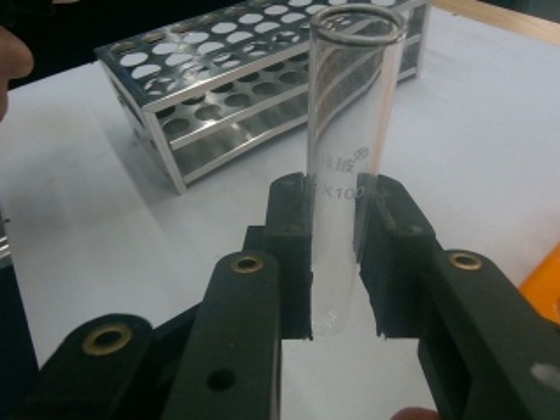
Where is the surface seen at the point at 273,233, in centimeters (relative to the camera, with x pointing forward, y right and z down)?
(7.9, -0.1, 0.5)

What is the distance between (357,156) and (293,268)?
1.03 inches

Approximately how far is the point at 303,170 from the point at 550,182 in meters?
0.168

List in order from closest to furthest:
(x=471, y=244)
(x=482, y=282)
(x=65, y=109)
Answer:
(x=482, y=282) → (x=471, y=244) → (x=65, y=109)

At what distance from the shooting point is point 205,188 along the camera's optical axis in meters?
0.279

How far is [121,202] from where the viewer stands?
279 mm

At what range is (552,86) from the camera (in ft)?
1.033

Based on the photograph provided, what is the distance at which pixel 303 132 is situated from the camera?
1.015 ft

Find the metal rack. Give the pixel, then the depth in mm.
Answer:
(268, 83), 280 mm

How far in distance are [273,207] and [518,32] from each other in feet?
1.615

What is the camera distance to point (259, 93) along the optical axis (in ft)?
0.897

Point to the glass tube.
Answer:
[347,175]

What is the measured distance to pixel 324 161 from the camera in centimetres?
7.7

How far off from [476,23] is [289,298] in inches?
18.06

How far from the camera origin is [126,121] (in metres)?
0.350

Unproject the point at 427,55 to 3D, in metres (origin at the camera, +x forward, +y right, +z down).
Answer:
(0.373, 0.149, -0.157)

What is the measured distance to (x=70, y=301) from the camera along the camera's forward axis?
0.745ft

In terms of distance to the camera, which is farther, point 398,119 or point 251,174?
point 398,119

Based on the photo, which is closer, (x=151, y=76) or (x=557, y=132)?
(x=151, y=76)
